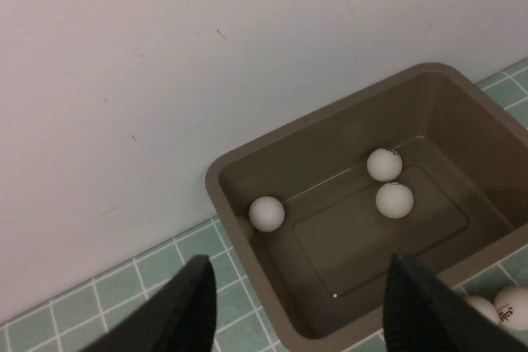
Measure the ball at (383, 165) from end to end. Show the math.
Physical span ≈ 4.0 cm
Edges: (367, 165), (402, 165)
Apparent span = 402 - 367 = 35 px
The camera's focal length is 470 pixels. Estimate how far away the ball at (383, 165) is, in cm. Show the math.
Distance = focal length × physical span / apparent span = 470 × 4.0 / 35 = 53.7 cm
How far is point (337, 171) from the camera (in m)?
0.566
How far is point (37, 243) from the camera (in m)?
0.441
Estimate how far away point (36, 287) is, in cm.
48.6
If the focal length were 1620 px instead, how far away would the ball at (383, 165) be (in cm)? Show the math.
Distance = focal length × physical span / apparent span = 1620 × 4.0 / 35 = 185.1 cm
